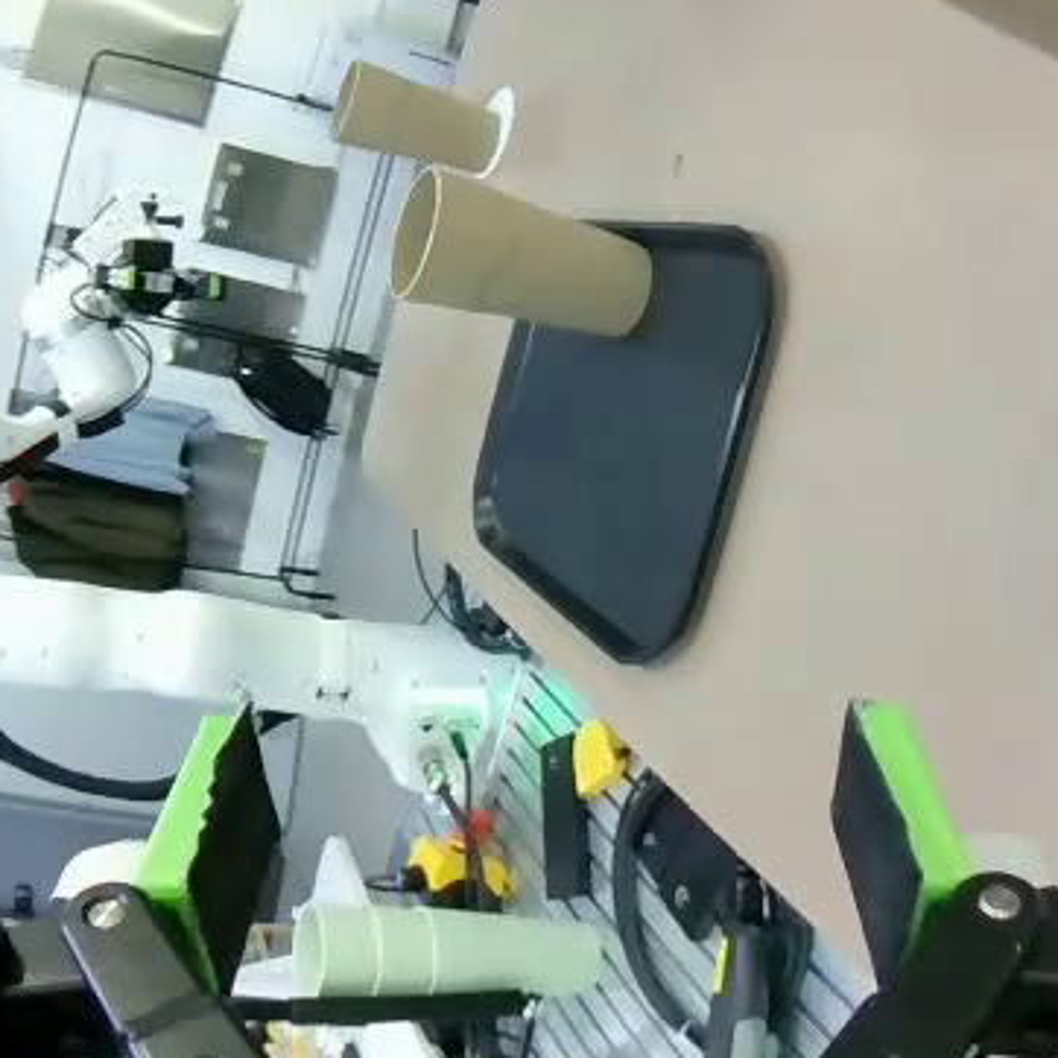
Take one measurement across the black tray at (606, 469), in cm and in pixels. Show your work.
Physical span ≈ 26.0 cm
Opposite edges: (569, 617), (673, 227)
Apparent span = √((673 − 569)² + (617 − 227)²) = 404 px
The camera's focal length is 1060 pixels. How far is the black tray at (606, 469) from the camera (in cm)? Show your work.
Depth = focal length × physical span / apparent span = 1060 × 26.0 / 404 = 68.2 cm
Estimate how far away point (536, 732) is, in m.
1.022
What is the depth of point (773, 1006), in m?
0.630
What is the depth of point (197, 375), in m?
4.229
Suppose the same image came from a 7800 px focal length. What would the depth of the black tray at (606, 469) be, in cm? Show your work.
Depth = focal length × physical span / apparent span = 7800 × 26.0 / 404 = 502.0 cm
